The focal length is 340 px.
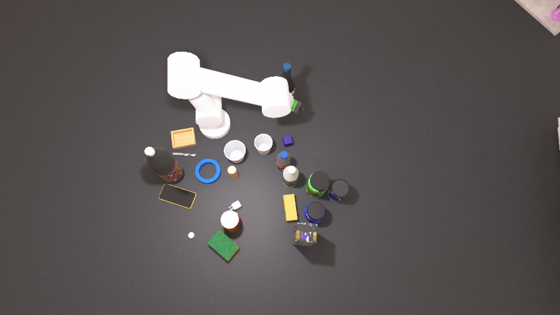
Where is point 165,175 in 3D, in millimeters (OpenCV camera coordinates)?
(-446, 72, 1318)

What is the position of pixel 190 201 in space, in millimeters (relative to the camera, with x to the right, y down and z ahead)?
(-375, 184, 1419)

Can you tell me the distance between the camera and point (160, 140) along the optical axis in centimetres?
150.9

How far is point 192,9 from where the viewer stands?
1.729 meters

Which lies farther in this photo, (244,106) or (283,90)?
(244,106)

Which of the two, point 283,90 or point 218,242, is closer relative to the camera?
point 283,90

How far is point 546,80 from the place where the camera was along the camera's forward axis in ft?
5.363

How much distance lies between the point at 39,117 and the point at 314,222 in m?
1.318

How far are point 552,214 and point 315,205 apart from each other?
40.02 inches

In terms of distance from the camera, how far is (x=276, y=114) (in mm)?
1273

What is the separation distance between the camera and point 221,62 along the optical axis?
5.371ft

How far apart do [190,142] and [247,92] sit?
45.7cm

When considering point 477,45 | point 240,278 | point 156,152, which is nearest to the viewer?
point 156,152

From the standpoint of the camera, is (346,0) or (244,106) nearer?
(244,106)

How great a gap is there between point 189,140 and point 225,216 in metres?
0.420

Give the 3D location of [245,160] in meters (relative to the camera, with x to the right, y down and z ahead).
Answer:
(-0.152, 0.015, 1.486)

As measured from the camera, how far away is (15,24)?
168.4 cm

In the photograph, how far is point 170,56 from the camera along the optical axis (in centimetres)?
111.0

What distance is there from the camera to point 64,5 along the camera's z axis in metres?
1.723

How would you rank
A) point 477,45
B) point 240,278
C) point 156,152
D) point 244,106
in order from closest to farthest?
point 156,152 → point 240,278 → point 244,106 → point 477,45

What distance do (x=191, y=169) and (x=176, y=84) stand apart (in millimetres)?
493

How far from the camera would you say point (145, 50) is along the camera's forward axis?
5.412 feet

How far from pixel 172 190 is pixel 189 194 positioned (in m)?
0.077
